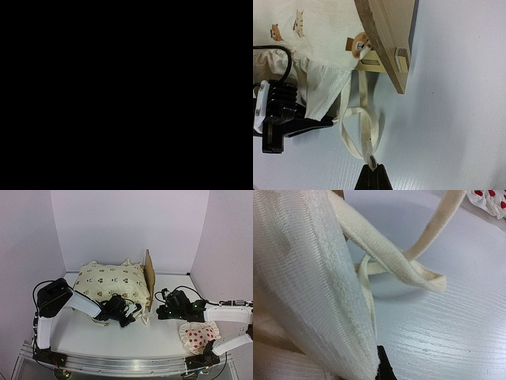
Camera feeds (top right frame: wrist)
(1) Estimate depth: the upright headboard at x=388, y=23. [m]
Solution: 0.117 metres.
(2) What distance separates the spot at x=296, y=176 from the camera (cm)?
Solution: 23.1 centimetres.
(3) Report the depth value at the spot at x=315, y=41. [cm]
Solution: 13.8 centimetres.
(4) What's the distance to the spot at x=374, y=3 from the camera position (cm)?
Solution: 8.6 centimetres.
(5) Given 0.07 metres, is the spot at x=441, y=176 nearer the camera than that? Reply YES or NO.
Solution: NO.
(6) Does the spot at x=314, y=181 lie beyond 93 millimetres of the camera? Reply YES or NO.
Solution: YES.
